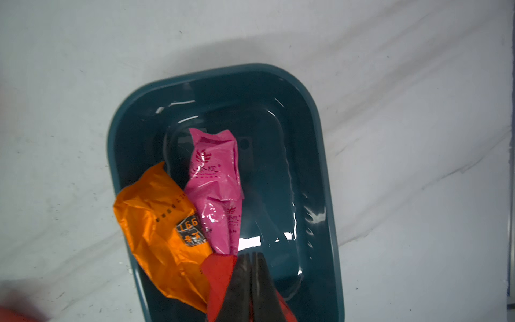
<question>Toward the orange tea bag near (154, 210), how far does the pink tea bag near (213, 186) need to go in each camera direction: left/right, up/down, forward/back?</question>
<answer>1.5 inches left, 0.6 inches down and 0.6 inches back</answer>
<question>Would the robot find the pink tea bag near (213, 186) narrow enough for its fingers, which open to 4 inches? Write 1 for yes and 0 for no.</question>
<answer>1</answer>
